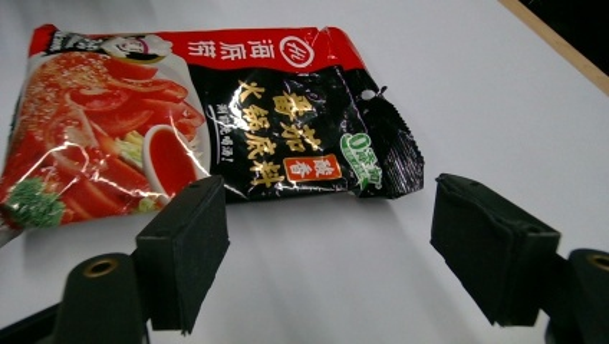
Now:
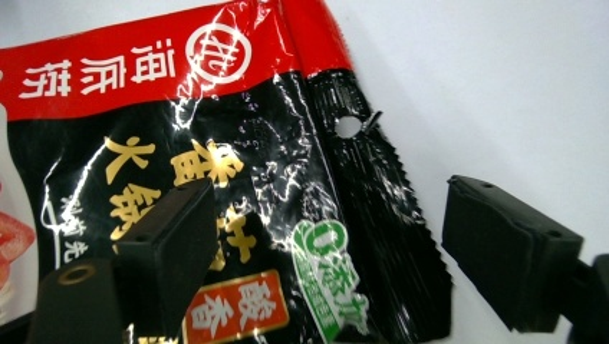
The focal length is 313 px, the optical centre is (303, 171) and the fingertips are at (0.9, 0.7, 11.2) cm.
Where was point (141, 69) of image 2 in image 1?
[255, 51]
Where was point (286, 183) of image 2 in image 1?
[335, 116]
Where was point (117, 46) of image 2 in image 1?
[238, 39]
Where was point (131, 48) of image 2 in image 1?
[247, 41]
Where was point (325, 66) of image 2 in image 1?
[353, 66]
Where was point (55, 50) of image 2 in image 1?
[203, 36]
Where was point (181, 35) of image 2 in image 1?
[276, 39]
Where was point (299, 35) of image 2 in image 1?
[338, 50]
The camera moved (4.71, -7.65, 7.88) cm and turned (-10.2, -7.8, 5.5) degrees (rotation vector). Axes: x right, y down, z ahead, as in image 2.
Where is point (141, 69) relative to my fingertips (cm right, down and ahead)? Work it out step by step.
In image 1: (255, 51)
Lens distortion: small
With the camera's turn undone = (255, 51) rotated by (10.2, 7.8, -5.5) degrees = (281, -12)
Parallax in x = 281 - 141 = 140 px
Pixels from centre = 281 - 303 = -22 px
Depth = (focal length * move right - pixels from centre * move ahead) / parallax = (313 * 4.71 - (-22) * 7.88) / 140 = (1474.23 - (-173.36)) / 140 = 1647.59 / 140 = 11.8 cm
Right of the camera = (x - centre x) * depth / focal length = (141 - 303) * 11.8 / 313 = -6.1 cm
Down from the camera = (y - centre y) * depth / focal length = (69 - 171) * 11.8 / 313 = -3.8 cm
Offset = (right, down, depth) - fingertips = (-6.1, -3.8, 11.8) - (0.9, 0.7, 11.2) = (-7.0, -4.5, 0.6) cm
Would closing now pinch that exact spot? no
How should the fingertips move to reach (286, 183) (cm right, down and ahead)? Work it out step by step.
In image 1: (335, 116)
Lens distortion: small
With the camera's turn undone = (335, 116) rotated by (10.2, 7.8, -5.5) degrees = (373, 49)
Parallax in y = 49 - 183 = -134 px
Pixels from centre = 49 - 171 = -122 px
Depth = (focal length * move down - pixels from centre * move ahead) / parallax = (313 * (-7.65) - (-122) * 7.88) / (-134) = (-2394.45 - (-961.36)) / (-134) = -1433.09 / (-134) = 10.7 cm
Right of the camera = (x - centre x) * depth / focal length = (286 - 303) * 10.7 / 313 = -0.6 cm
Down from the camera = (y - centre y) * depth / focal length = (183 - 171) * 10.7 / 313 = 0.4 cm
Offset = (right, down, depth) - fingertips = (-0.6, 0.4, 10.7) - (0.9, 0.7, 11.2) = (-1.5, -0.3, -0.5) cm
Would closing now pinch that exact spot? yes
